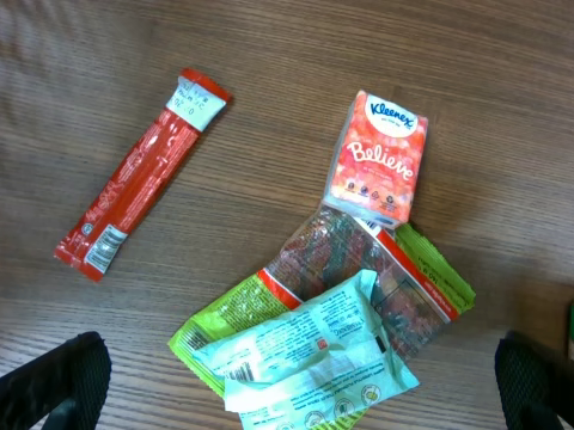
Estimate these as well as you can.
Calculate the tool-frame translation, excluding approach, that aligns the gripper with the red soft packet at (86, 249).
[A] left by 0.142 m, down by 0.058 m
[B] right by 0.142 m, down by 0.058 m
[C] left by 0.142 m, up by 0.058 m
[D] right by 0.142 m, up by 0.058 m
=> A
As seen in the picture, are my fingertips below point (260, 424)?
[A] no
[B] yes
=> A
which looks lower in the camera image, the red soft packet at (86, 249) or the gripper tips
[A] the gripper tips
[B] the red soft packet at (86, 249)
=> A
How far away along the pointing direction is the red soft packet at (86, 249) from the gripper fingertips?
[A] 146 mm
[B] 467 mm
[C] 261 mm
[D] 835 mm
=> A
